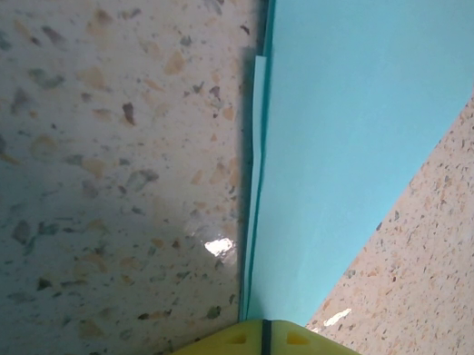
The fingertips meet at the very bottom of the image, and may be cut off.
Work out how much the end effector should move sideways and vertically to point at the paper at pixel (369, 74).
Right by 2.8 cm, up by 6.2 cm.
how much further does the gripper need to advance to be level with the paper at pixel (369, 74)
3.7 cm.
